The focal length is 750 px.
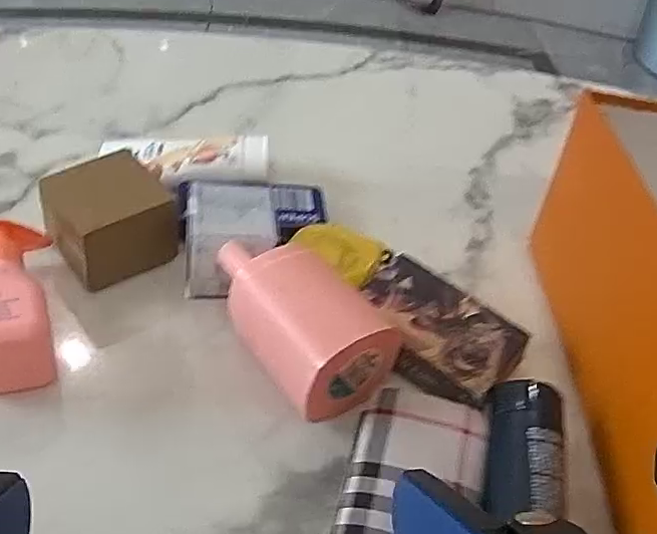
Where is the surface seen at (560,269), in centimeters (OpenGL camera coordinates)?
(14.0, 0.0, -43.7)

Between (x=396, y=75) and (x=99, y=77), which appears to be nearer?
(x=99, y=77)

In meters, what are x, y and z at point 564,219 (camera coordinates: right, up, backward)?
(0.141, 0.029, -0.432)

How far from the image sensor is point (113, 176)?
0.408m

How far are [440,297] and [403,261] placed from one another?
3.2cm

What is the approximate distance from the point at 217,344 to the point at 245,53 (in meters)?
0.332

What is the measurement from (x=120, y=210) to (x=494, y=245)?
0.786 feet

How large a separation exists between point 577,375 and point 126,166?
28.1 cm

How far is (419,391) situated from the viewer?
0.378 meters

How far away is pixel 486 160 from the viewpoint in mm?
557

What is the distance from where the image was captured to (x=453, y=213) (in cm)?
50.2

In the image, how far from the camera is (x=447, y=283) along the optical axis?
16.30 inches

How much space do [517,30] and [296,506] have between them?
1705mm

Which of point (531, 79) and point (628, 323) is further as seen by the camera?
point (531, 79)

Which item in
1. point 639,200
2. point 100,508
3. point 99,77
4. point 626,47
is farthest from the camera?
point 626,47

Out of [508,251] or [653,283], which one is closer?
[653,283]

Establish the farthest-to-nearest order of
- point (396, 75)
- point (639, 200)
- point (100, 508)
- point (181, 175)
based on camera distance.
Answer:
point (396, 75), point (181, 175), point (639, 200), point (100, 508)

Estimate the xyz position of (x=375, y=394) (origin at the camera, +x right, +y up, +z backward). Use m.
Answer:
(0.024, -0.064, -0.375)

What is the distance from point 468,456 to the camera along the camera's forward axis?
0.334 m

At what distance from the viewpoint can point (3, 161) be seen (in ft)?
1.575

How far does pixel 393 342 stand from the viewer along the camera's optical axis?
1.151 feet

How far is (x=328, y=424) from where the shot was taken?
0.362 m

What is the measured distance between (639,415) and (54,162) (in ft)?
1.297
